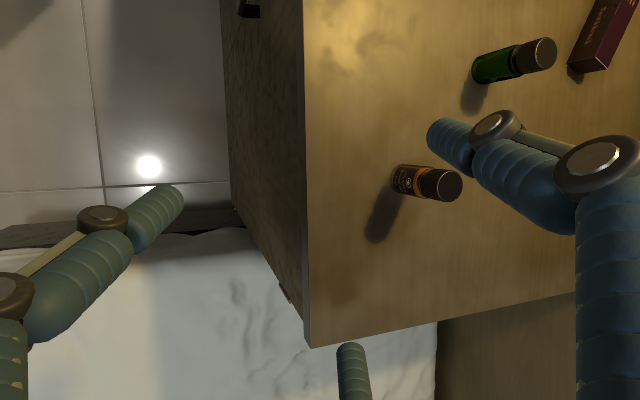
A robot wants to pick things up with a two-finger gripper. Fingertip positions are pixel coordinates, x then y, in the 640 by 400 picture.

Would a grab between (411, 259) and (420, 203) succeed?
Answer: No

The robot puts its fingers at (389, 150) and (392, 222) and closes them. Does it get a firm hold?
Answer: No

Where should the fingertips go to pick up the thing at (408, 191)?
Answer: [[416, 210], [427, 152]]

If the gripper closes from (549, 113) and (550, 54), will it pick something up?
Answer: No

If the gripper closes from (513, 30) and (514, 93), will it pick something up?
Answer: Yes

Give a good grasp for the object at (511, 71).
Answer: [[506, 31], [513, 92]]

